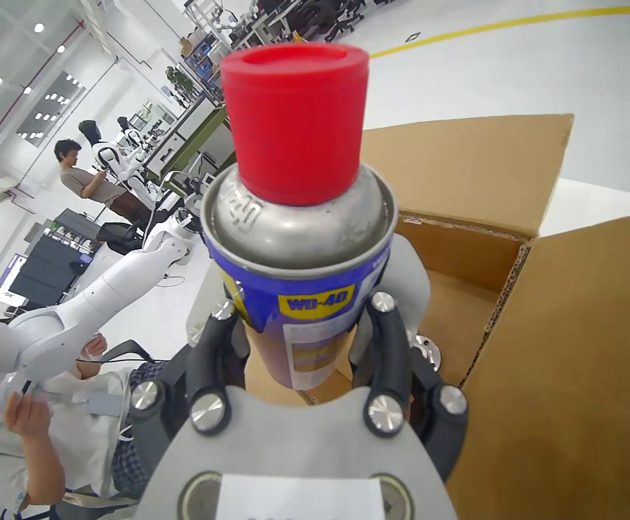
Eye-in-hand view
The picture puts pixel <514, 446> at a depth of 14cm.
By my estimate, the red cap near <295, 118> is 5cm from the camera.
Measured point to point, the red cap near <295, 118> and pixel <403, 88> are 246cm apart.
